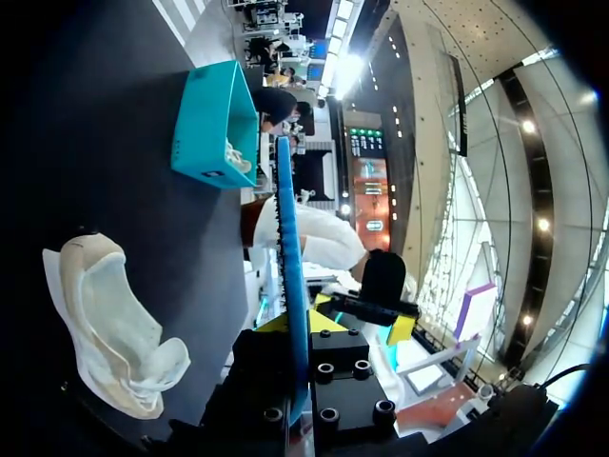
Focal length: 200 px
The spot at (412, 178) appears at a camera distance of five hundred twenty-nine centimetres.
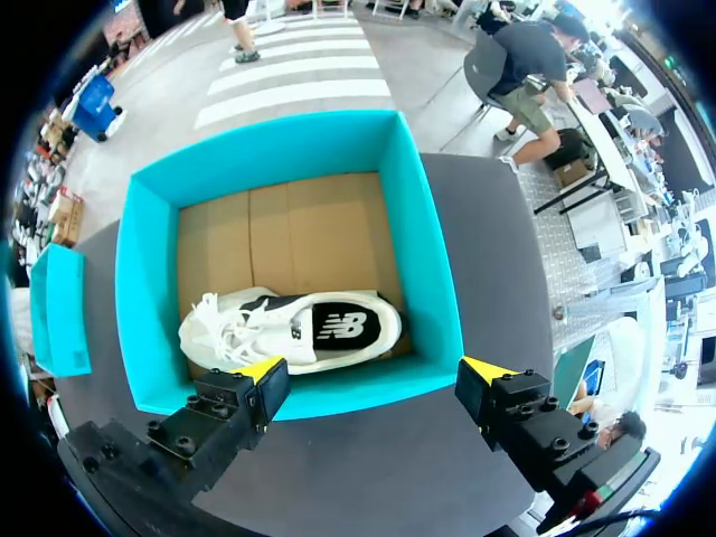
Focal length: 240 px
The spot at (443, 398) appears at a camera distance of thirty-three centimetres.
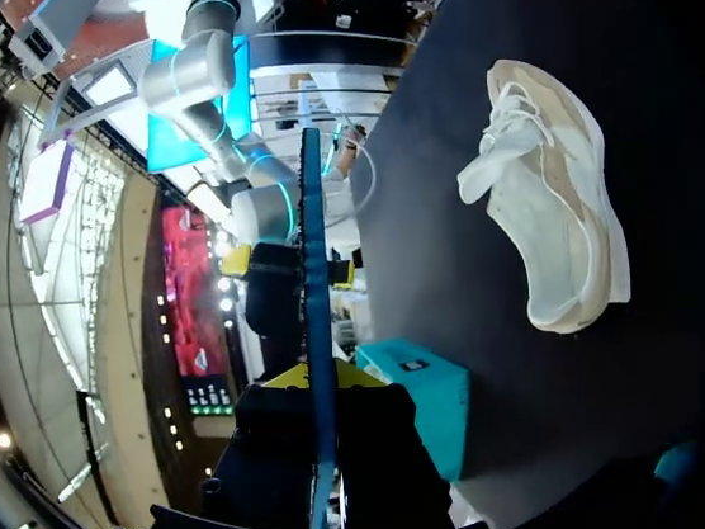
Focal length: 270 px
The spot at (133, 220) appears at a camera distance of four hundred forty-three centimetres.
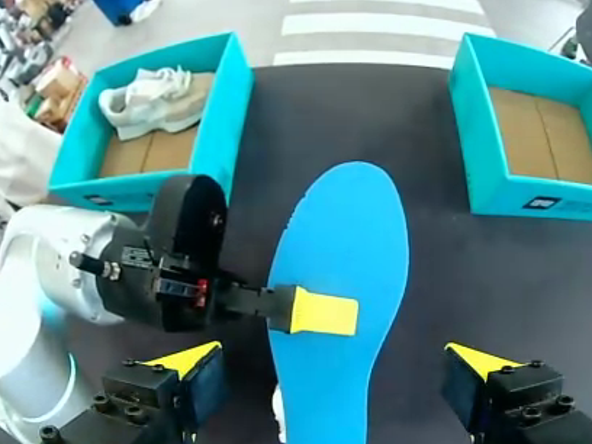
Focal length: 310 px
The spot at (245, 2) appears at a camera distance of one hundred ninety-three centimetres.
